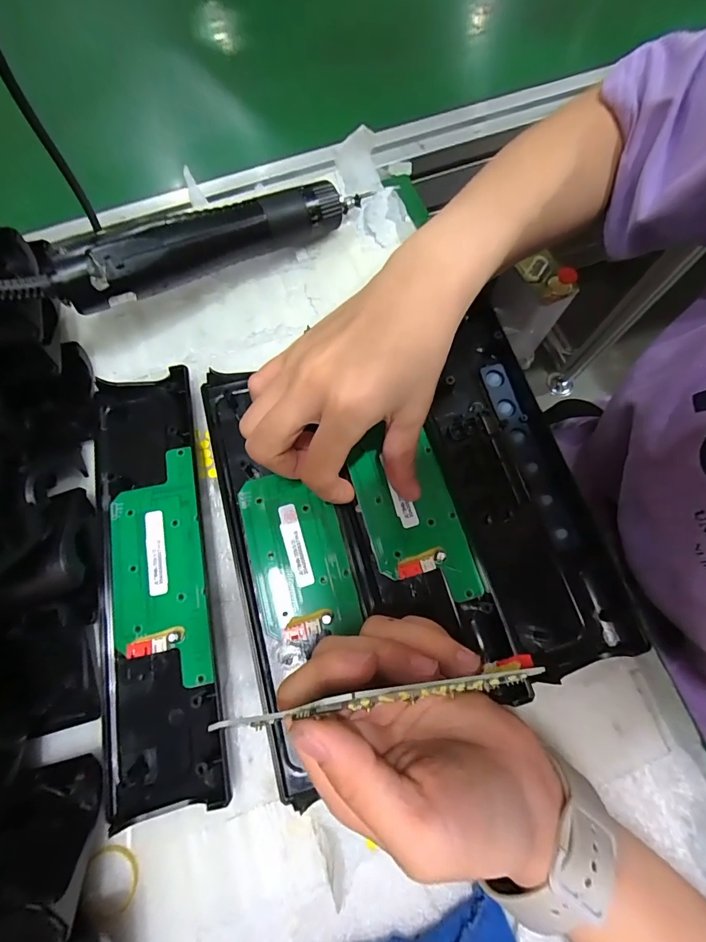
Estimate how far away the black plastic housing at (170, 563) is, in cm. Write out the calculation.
Opposite edges: (147, 381), (170, 810)
True span across the view ~ 25.3 cm
Span in pixels = sqrt((170 - 147)**2 + (810 - 381)**2) = 430 px
Focal length ~ 410 px
Depth = focal length * true span / span in pixels = 410 * 25.3 / 430 = 24.1 cm
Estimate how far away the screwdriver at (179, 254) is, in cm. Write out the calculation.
Opposite edges: (50, 284), (346, 204)
True span across the view ~ 20.6 cm
Span in pixels = sqrt((346 - 50)**2 + (284 - 204)**2) = 307 px
Depth = focal length * true span / span in pixels = 410 * 20.6 / 307 = 27.5 cm
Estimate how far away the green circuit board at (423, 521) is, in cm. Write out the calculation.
Opposite edges: (375, 427), (480, 597)
True span across the view ~ 12.1 cm
Span in pixels = sqrt((480 - 375)**2 + (597 - 427)**2) = 200 px
Depth = focal length * true span / span in pixels = 410 * 12.1 / 200 = 24.8 cm
